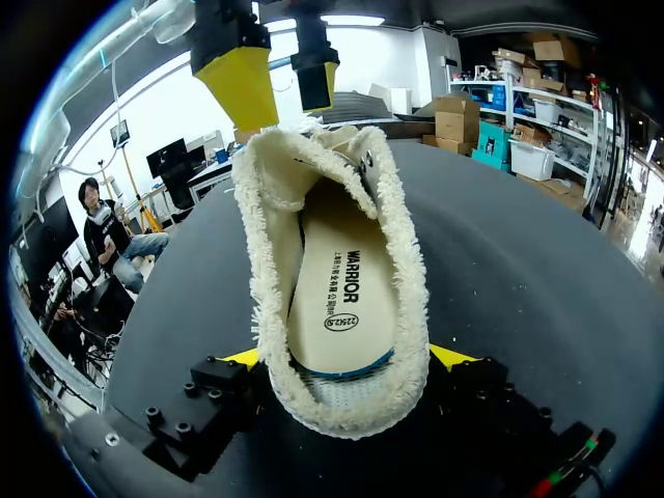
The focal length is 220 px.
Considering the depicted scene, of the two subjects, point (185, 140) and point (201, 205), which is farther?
point (185, 140)

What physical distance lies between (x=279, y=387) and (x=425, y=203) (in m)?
0.253

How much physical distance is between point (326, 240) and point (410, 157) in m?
0.428

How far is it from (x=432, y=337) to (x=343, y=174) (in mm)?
101

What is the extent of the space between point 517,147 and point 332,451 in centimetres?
165.0

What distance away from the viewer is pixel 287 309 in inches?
4.35

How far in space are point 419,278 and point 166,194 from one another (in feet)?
11.406

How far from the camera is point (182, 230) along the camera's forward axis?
0.986 ft

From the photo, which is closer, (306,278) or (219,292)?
(306,278)

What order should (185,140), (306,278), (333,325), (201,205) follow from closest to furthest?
(333,325), (306,278), (201,205), (185,140)

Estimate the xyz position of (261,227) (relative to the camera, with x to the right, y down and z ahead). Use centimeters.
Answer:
(-3.6, -1.6, 8.8)

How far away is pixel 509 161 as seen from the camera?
1.105 meters

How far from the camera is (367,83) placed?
2.187m

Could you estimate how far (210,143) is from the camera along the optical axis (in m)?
2.275

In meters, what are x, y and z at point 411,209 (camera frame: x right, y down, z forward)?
(0.077, -0.065, 0.244)

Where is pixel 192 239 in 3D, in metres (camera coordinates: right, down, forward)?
(-0.227, -0.037, 0.262)

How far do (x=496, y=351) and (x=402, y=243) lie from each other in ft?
0.302

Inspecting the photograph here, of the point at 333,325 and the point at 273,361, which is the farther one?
the point at 333,325

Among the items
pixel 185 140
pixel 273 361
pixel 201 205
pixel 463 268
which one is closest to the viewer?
pixel 273 361

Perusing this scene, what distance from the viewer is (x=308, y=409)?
2.37 inches

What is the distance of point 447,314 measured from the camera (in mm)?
127

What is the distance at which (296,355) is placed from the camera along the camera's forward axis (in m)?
0.089

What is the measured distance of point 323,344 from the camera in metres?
0.093
